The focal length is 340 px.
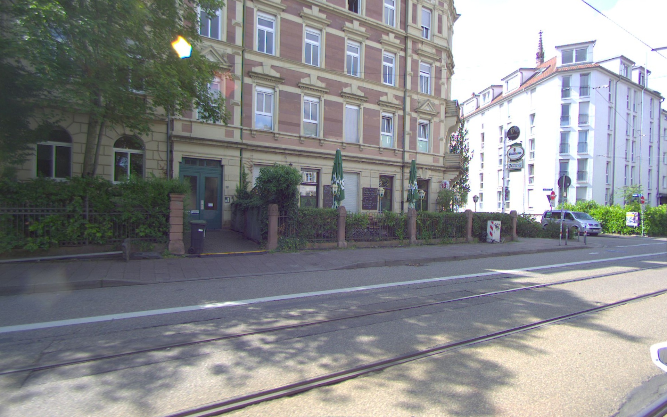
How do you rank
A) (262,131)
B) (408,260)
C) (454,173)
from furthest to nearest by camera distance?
(454,173)
(262,131)
(408,260)

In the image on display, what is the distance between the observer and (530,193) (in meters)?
37.9

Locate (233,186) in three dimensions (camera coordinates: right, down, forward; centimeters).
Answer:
(-488, -114, 1629)

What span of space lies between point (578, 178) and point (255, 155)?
3273 cm

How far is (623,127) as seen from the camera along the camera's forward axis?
37.8 metres

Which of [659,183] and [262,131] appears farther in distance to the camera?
[659,183]

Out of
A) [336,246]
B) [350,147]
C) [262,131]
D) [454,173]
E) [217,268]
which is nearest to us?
[217,268]

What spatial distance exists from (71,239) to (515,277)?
10835 millimetres

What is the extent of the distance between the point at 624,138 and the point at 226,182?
4343 centimetres

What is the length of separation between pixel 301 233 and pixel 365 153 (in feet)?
32.1

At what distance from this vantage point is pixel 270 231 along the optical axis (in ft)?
36.3

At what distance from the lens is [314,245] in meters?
12.0

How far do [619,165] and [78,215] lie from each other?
154ft

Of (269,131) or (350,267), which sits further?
(269,131)

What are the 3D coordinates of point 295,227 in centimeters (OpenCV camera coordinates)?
(-139, 56, 1177)

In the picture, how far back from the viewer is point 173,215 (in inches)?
380

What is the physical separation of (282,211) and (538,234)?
18201 mm

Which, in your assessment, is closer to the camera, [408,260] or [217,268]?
[217,268]

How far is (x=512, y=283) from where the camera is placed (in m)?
7.23

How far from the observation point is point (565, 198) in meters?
34.5

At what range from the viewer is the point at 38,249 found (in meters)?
8.26

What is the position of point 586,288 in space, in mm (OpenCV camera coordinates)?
(4926, 1471, 6735)

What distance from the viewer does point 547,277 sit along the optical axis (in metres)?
7.96
